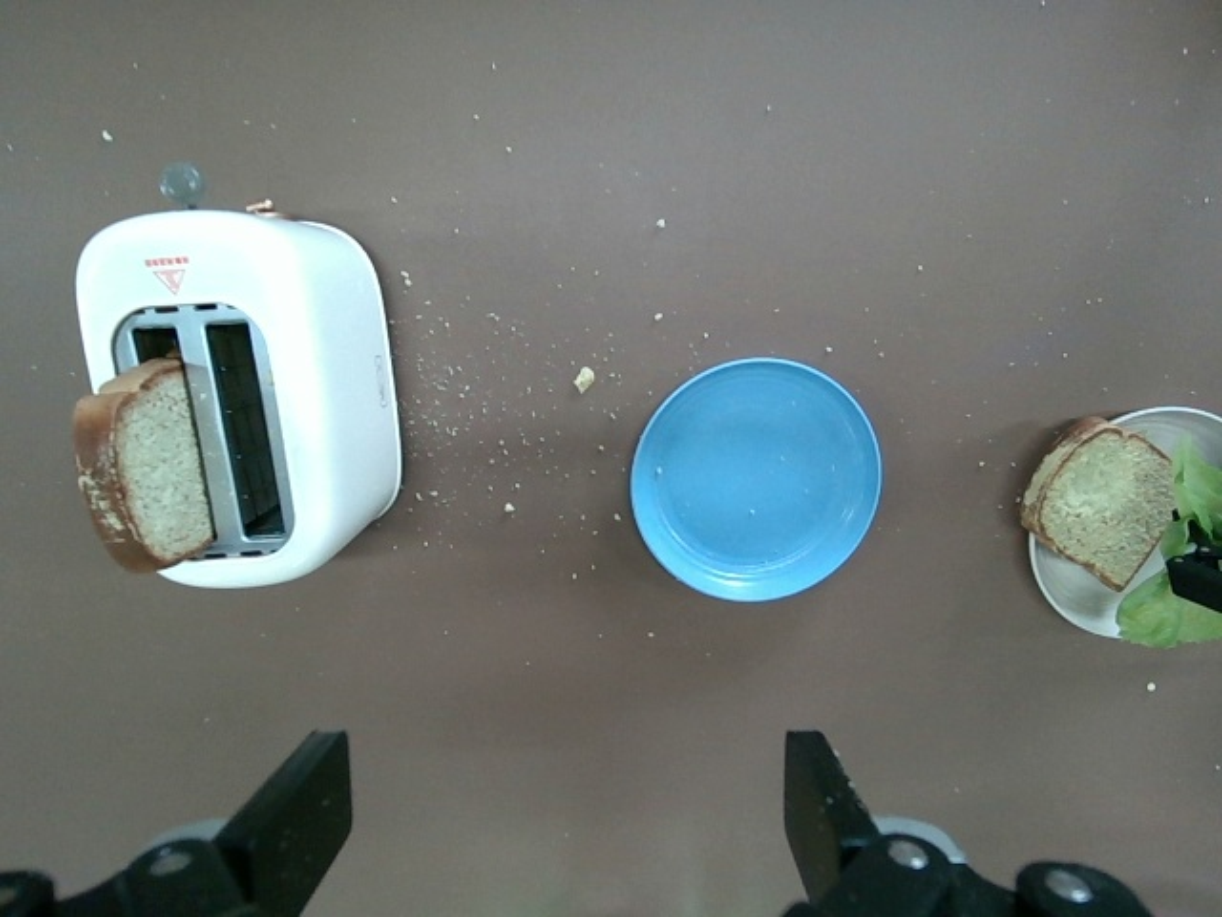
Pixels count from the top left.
To drag the toaster away from the centre of the photo, which way should it be pulled, right or left?
=> left
Moving sideways, through which edge could the toaster leave the frame only after the longer trip: left or right?
=> right
